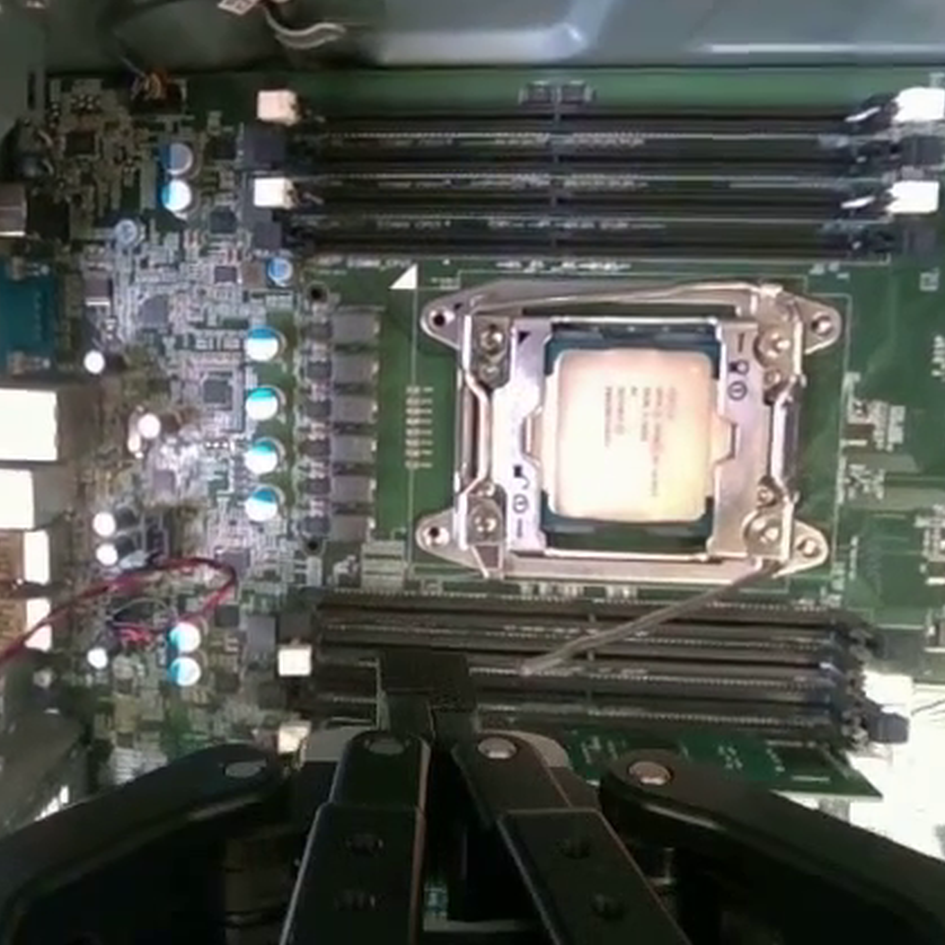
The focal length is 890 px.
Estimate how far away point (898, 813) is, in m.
0.23
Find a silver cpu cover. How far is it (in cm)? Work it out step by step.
Pixel: (625, 429)
Endpoints: (457, 427), (795, 437)
Size in the image = √((795 - 457)² + (437 - 427)²) = 338 px
Physical size ≈ 8.2 cm
Distance from the camera = focal length × physical size / size in the image = 890 × 8.2 / 338 = 21.6 cm
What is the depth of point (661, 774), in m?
0.11
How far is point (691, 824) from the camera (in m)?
0.10
